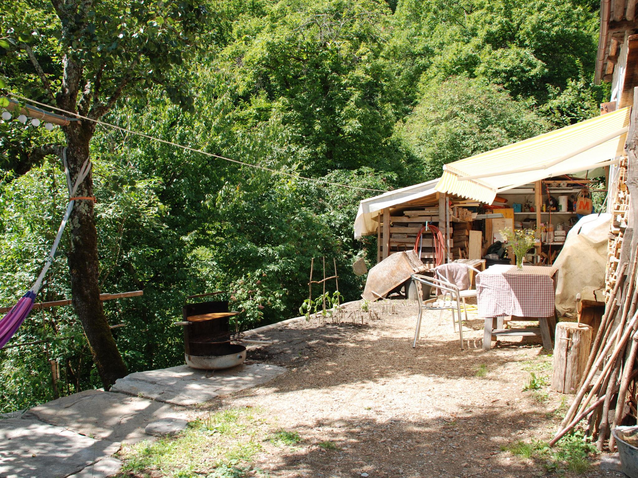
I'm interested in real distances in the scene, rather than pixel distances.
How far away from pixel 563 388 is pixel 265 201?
26.4ft

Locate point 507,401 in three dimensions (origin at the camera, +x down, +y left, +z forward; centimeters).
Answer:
(130, -151, 378)

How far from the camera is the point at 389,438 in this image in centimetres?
335

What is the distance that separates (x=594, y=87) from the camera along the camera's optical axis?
19094 millimetres

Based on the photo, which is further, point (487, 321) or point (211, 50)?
point (211, 50)

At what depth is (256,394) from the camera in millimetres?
4477

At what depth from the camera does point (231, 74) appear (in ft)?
36.7

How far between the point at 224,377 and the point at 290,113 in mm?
13521

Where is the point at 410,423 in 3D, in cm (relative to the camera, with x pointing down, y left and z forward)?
(141, -70, 361)

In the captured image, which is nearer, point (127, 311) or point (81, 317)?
point (81, 317)

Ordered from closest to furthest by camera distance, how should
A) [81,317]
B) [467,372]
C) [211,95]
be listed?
[467,372] < [81,317] < [211,95]

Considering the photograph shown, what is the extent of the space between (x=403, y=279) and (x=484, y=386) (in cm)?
532

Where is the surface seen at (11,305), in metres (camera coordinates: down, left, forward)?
(0.84, 3.89, 5.98)

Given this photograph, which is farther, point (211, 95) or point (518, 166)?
point (211, 95)

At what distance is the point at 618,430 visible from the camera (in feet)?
8.50

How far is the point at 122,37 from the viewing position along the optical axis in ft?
16.4

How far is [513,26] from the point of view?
21328mm

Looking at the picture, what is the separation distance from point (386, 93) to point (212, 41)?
9304 millimetres

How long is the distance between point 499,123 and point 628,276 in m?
14.7

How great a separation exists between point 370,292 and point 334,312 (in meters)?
1.48

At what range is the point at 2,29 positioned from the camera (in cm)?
516

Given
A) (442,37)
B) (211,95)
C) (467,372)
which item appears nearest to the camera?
(467,372)

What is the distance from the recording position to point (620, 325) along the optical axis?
285 centimetres
